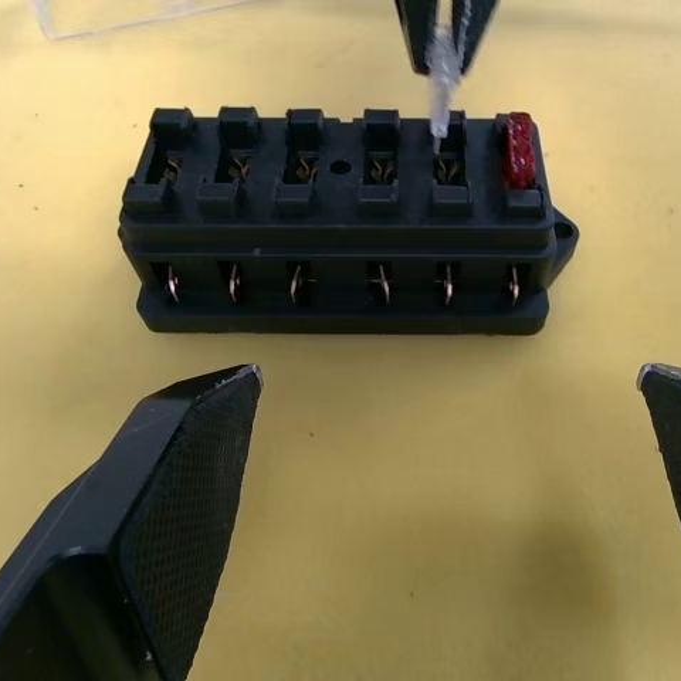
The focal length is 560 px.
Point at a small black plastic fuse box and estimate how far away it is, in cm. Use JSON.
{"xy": [305, 220], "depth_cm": 12.0}
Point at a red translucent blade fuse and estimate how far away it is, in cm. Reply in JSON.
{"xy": [519, 149], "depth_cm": 12.4}
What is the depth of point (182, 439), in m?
0.07
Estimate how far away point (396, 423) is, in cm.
12.2
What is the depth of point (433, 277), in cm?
12.7
